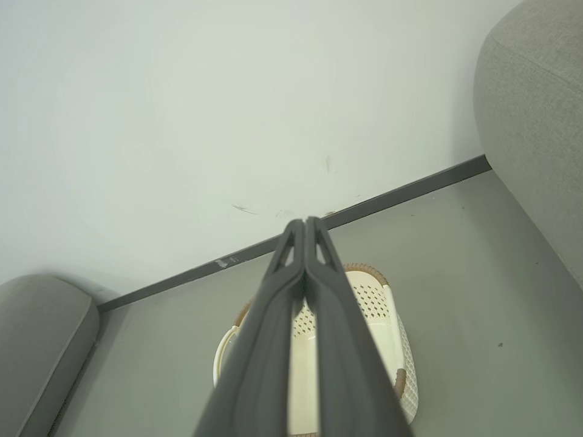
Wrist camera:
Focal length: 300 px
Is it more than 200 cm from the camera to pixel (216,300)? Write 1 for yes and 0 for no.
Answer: 0
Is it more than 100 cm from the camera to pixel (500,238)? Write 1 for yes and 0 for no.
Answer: 0
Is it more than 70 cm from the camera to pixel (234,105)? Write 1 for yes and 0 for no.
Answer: 0
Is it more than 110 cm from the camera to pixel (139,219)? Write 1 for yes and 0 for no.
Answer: 0
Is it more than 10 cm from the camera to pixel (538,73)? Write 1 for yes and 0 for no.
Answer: 1
